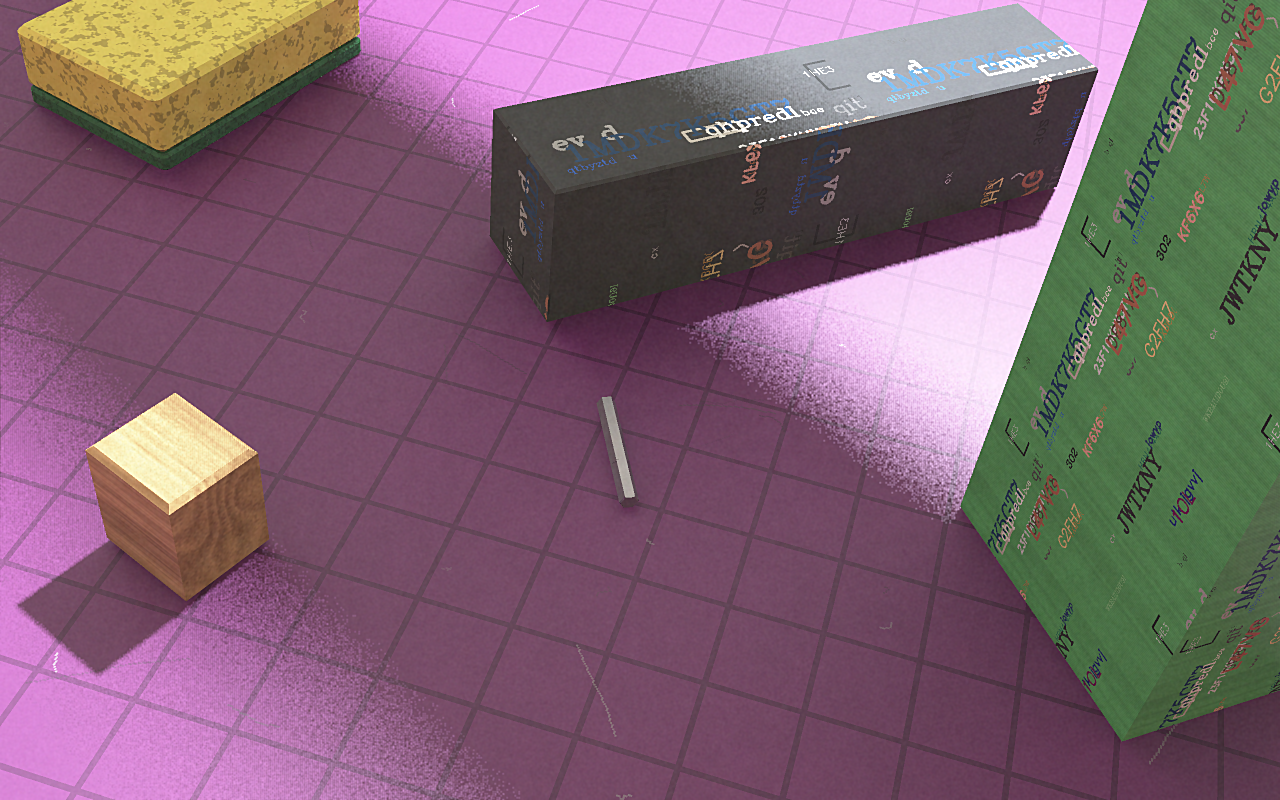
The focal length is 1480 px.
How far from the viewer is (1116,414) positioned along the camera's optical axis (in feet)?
1.01

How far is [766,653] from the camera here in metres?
0.34

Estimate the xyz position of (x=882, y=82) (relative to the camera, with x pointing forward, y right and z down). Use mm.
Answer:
(431, 71, -93)

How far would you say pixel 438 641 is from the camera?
333 millimetres

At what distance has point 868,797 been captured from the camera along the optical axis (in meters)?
0.32

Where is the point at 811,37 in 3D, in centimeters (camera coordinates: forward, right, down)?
(53.4, 6.2, -13.1)

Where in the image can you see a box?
(778, 155)

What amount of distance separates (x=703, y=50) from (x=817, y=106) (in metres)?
0.11

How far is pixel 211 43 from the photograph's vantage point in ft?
1.47

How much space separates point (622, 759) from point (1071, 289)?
0.14 m

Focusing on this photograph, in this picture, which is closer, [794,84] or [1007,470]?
[1007,470]

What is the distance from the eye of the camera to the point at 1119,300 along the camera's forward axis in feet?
0.98

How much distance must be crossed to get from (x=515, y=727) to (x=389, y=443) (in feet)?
0.29

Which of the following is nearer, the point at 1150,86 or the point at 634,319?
the point at 1150,86

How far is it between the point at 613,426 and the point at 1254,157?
0.570 feet

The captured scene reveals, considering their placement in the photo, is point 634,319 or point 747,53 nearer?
point 634,319

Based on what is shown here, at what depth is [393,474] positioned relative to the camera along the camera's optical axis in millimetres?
367

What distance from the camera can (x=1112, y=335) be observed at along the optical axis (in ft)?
1.00
